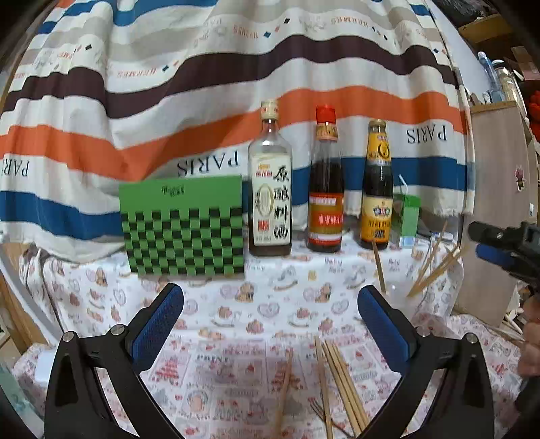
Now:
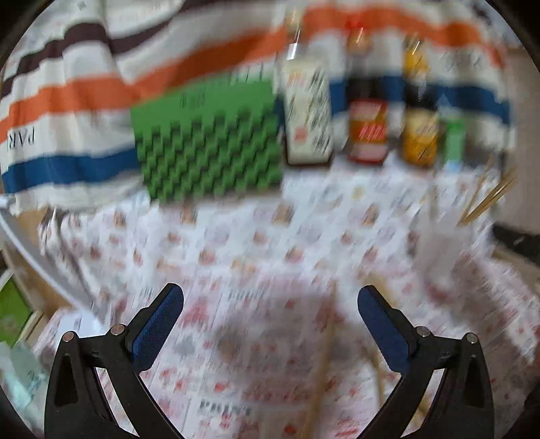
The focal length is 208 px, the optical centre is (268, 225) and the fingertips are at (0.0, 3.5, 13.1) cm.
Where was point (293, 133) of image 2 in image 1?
[258, 222]
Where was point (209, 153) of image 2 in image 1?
[184, 236]
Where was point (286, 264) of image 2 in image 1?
[248, 334]
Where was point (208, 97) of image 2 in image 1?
[186, 189]
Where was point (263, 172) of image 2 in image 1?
[229, 258]
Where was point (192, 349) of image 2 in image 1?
[165, 400]
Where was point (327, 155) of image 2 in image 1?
[286, 243]
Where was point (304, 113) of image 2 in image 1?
[269, 203]
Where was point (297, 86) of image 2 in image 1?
[264, 177]
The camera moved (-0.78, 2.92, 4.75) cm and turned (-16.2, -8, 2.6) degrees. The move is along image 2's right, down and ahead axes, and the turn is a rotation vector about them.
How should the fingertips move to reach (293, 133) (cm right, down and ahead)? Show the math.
In image 1: (258, 222)
Lens distortion: too large to triangulate
Depth by eye ≈ 25.8 cm
Right of the camera ≈ 3.3 cm
Down from the camera ≈ -12.3 cm
Offset = (right, down, depth) - fingertips = (3.3, -12.3, 25.8) - (0.0, 3.5, 13.1) = (3.3, -15.8, 12.7) cm
Would the fingertips close on that exact spot? no
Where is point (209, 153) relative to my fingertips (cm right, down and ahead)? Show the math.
In image 1: (184, 236)
Lens distortion: too large to triangulate
Depth by eye ≈ 21.6 cm
Right of the camera ≈ -6.7 cm
Down from the camera ≈ -8.1 cm
Offset = (right, down, depth) - fingertips = (-6.7, -8.1, 21.6) - (0.0, 3.5, 13.1) = (-6.7, -11.6, 8.5) cm
Would the fingertips close on that exact spot? no
